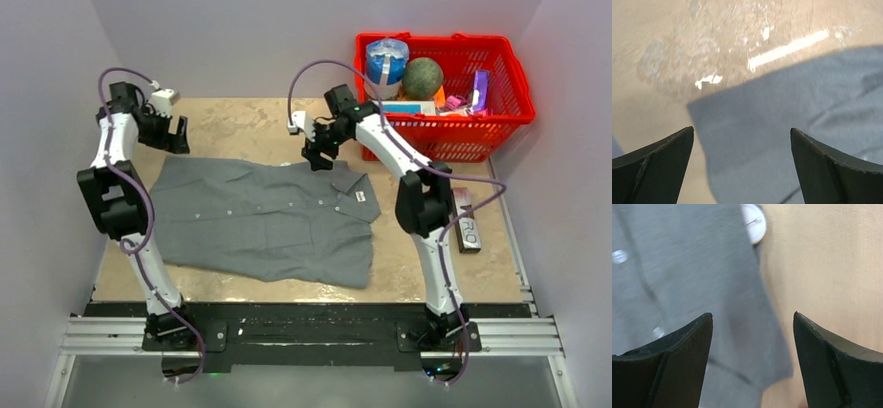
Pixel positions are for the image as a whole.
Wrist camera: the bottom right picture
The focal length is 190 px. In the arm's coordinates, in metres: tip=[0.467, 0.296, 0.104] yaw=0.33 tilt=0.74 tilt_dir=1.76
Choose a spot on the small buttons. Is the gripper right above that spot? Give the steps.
Small buttons: pixel (618, 256)
Where the gripper would land: (744, 299)
Error right in the image ≈ -0.128 m
Error up in the image ≈ 0.049 m
Image right, in the arm's axes = (cos(yaw), sin(yaw)) = (cos(0.33), sin(0.33)) = (0.946, 0.324)
Image up, in the arm's axes = (-sin(yaw), cos(yaw)) = (-0.324, 0.946)
Move = error right × image right + error up × image up = -0.128 × (0.946, 0.324) + 0.049 × (-0.324, 0.946) = (-0.137, 0.005) m
Goal = tip + move = (0.467, 0.296) + (-0.137, 0.005) = (0.330, 0.301) m
Distance to move = √((-0.137)² + 0.005²) = 0.137 m
Lined up (within 0.02 m)? 0.137 ≥ 0.02, so no
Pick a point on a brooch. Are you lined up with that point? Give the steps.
Brooch: pixel (752, 222)
Where the gripper would land: (744, 299)
Error right in the image ≈ 0.009 m
Error up in the image ≈ 0.088 m
Image right, in the arm's axes = (cos(yaw), sin(yaw)) = (cos(0.33), sin(0.33)) = (0.946, 0.324)
Image up, in the arm's axes = (-sin(yaw), cos(yaw)) = (-0.324, 0.946)
Move = error right × image right + error up × image up = 0.009 × (0.946, 0.324) + 0.088 × (-0.324, 0.946) = (-0.020, 0.086) m
Goal = tip + move = (0.467, 0.296) + (-0.020, 0.086) = (0.447, 0.382) m
Distance to move = √((-0.020)² + 0.086²) = 0.088 m
Lined up (within 0.02 m)? 0.088 ≥ 0.02, so no
